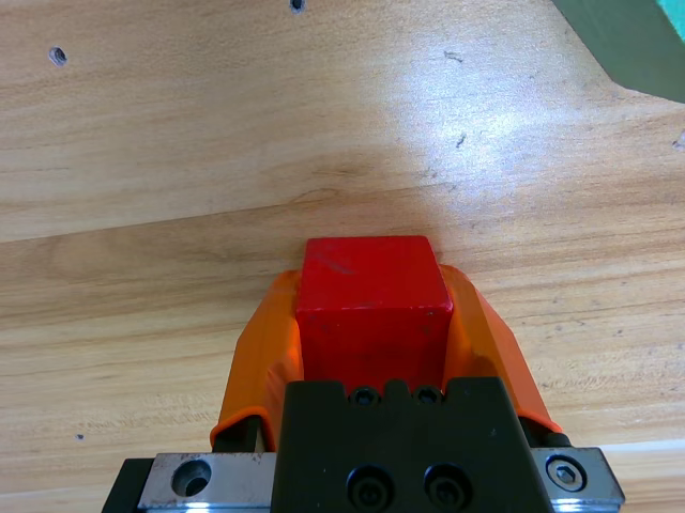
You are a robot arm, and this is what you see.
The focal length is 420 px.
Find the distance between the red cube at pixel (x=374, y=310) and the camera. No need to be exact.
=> 11cm
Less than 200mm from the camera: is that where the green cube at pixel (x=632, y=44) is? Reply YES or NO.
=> YES
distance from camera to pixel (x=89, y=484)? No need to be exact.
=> 21cm
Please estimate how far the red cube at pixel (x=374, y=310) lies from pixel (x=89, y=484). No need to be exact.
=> 20cm
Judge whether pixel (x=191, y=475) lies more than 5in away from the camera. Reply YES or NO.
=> NO
